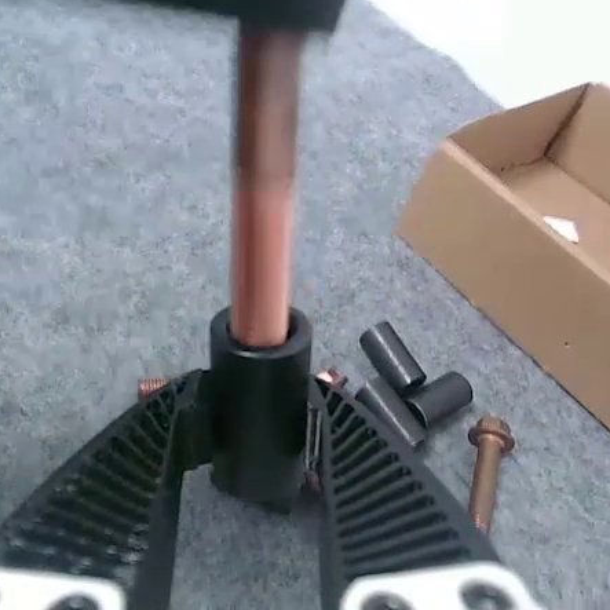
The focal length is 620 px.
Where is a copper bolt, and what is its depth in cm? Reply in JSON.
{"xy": [493, 441], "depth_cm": 28.6}
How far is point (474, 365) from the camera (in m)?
0.33
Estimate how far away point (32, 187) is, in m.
0.33
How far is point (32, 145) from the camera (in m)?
0.35
